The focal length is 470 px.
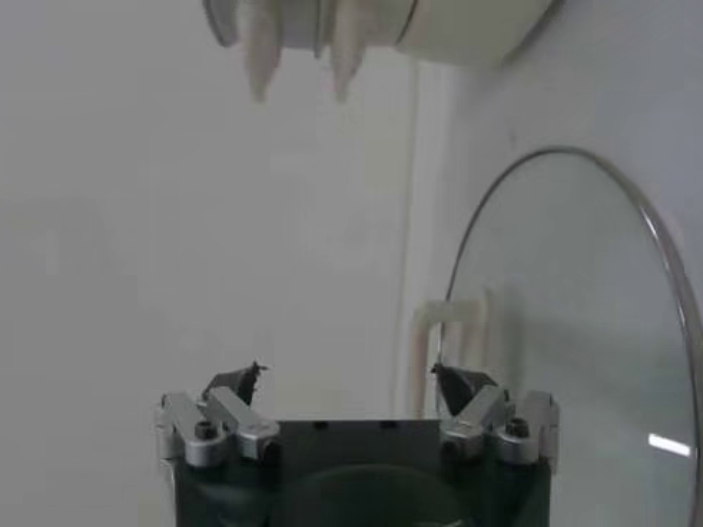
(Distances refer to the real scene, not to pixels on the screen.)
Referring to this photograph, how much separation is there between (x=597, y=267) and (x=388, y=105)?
0.47 metres

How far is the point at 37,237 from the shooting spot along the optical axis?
549mm

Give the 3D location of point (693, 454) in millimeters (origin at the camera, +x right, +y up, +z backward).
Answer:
(126, -70, -179)

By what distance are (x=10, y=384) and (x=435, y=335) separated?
0.51m

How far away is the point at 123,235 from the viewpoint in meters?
0.57

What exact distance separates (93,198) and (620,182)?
1.850 feet

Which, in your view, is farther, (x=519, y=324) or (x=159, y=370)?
(x=159, y=370)

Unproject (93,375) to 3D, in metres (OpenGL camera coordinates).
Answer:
(-0.320, -0.139, -0.563)

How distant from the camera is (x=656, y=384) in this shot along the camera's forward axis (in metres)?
0.20

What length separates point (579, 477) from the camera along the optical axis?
9.36 inches

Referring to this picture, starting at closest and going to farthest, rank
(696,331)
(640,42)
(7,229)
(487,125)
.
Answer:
1. (696,331)
2. (640,42)
3. (487,125)
4. (7,229)

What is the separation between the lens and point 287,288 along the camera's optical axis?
625mm

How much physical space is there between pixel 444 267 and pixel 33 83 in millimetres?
545

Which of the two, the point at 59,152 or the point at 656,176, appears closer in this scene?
the point at 656,176

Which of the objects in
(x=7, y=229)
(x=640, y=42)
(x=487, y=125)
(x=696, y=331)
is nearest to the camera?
(x=696, y=331)

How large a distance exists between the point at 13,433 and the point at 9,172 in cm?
31.6

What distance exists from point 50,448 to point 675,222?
65.3 cm

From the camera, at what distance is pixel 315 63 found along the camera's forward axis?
0.65m

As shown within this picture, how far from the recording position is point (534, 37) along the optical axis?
1.107 ft

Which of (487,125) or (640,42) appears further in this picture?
(487,125)

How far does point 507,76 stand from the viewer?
373mm

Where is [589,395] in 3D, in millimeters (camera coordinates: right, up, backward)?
(119, -66, -242)

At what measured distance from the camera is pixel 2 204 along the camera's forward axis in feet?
1.77
